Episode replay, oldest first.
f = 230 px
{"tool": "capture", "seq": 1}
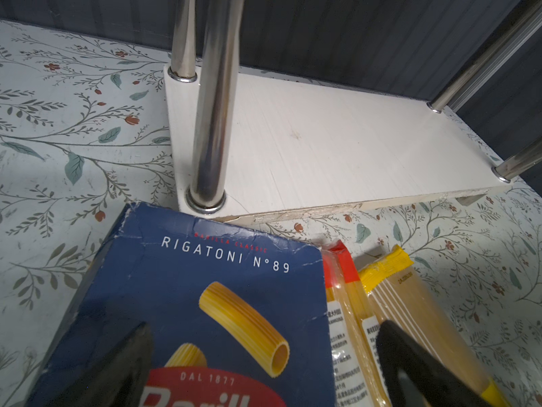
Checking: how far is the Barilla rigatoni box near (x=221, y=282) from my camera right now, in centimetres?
14.3

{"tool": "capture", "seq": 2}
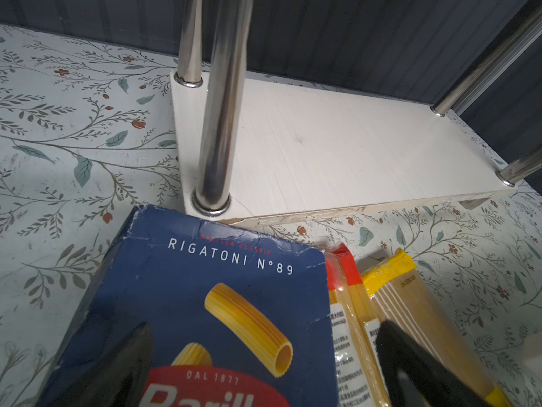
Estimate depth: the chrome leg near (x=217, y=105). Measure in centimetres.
10.8

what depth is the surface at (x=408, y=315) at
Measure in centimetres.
22.2

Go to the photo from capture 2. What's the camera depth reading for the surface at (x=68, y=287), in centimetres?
17.2

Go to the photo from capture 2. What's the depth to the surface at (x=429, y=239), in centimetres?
33.3

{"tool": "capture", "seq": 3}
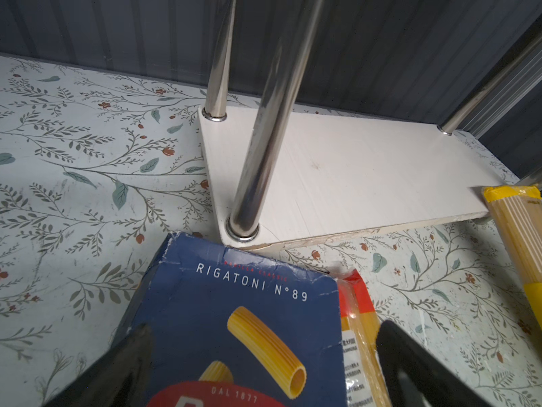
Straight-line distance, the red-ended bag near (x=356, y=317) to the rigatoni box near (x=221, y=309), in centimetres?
12.5

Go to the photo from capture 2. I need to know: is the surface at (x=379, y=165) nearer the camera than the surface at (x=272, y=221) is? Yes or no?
no

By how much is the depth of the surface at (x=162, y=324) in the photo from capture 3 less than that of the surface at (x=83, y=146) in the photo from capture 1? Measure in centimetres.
9.8

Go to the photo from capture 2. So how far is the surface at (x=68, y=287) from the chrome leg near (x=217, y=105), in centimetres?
17.9

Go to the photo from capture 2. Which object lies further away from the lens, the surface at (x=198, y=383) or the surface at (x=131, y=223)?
surface at (x=131, y=223)

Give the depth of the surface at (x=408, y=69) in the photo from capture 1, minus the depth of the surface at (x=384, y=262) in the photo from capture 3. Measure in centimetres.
31.0

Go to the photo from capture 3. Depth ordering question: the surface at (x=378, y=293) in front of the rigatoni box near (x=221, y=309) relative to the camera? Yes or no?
no

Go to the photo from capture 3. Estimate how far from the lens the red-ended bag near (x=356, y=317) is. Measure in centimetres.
20.6

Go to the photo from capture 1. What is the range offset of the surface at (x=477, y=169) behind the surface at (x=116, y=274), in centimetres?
22.9

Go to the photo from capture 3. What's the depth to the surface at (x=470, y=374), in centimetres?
24.7

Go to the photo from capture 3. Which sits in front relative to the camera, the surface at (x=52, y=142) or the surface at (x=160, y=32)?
surface at (x=52, y=142)

